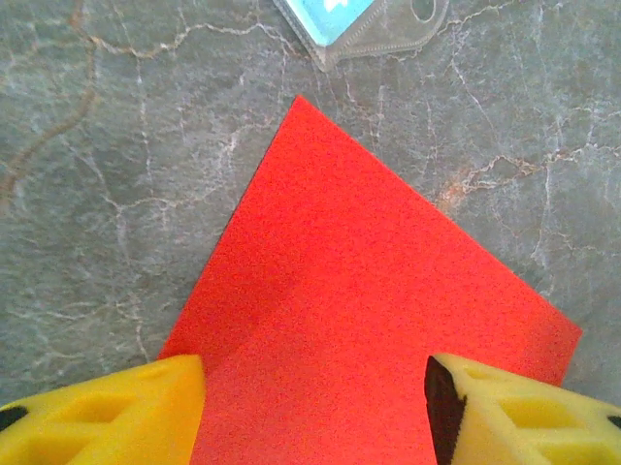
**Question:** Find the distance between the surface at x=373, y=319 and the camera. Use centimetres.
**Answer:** about 12.4 centimetres

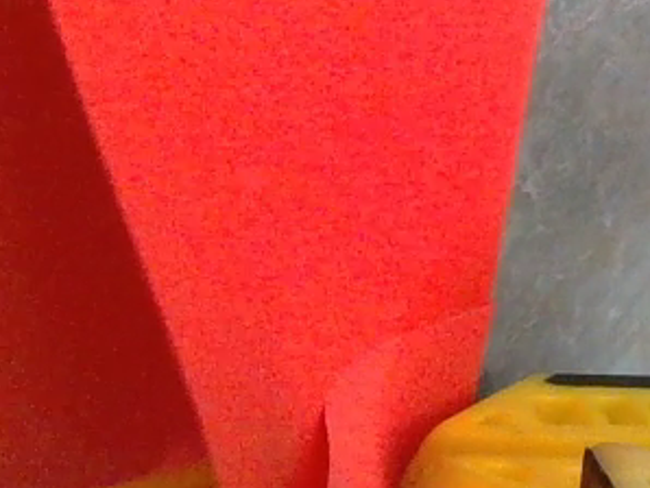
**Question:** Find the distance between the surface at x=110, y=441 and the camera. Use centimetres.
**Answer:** about 9.1 centimetres

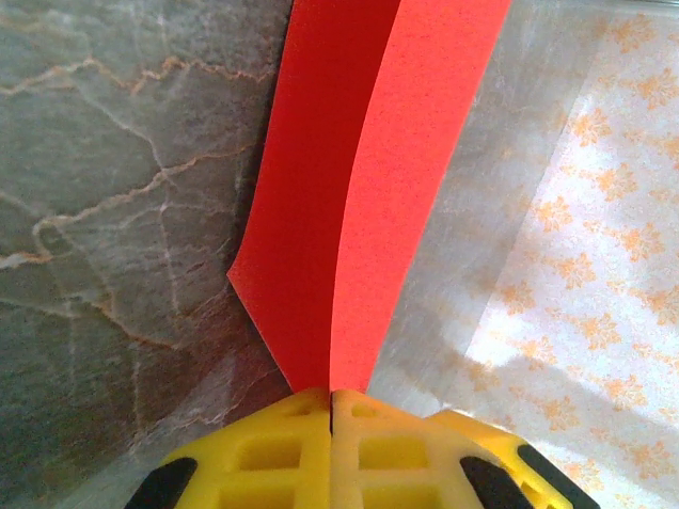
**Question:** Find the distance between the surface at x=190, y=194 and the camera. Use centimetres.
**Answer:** about 7.1 centimetres

